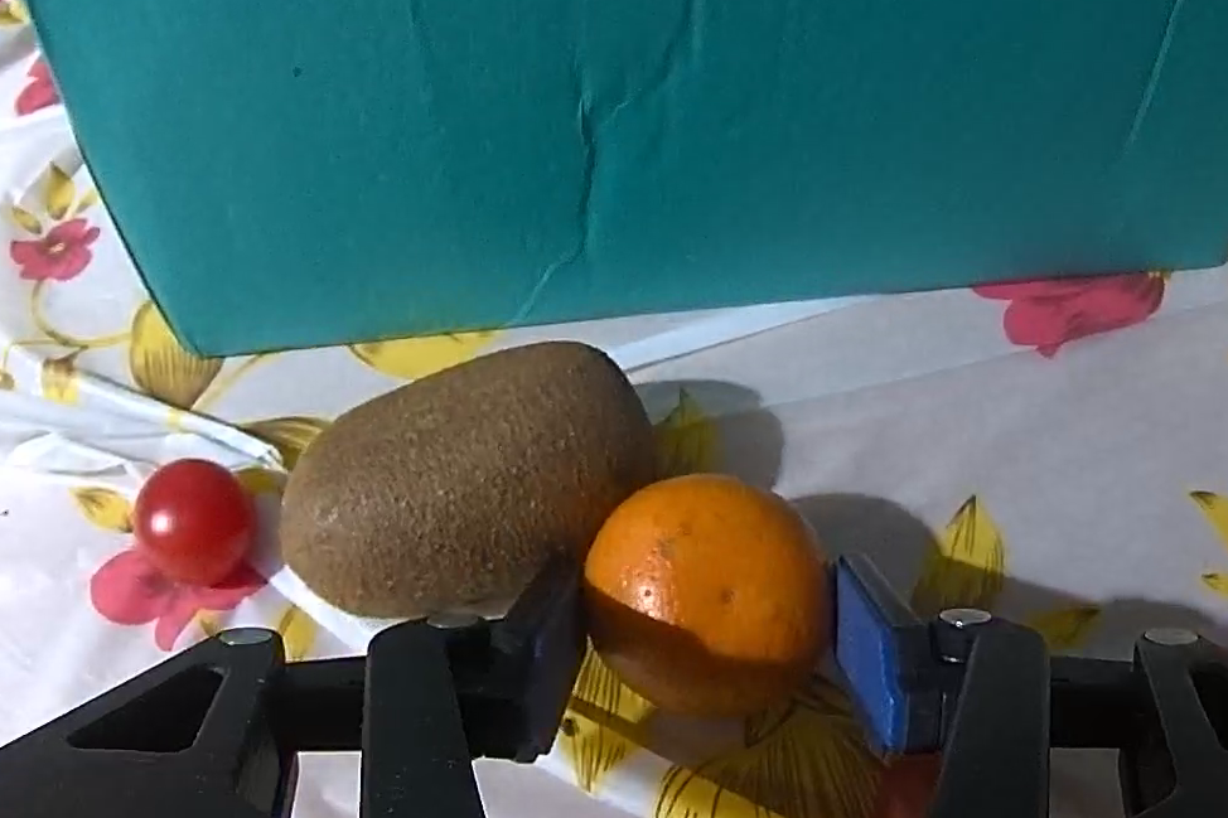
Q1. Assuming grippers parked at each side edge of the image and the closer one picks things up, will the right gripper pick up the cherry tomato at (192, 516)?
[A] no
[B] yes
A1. A

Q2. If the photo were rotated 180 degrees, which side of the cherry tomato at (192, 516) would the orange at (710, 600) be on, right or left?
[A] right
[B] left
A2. B

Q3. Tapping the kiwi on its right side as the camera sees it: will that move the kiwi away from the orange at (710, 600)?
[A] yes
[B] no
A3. A

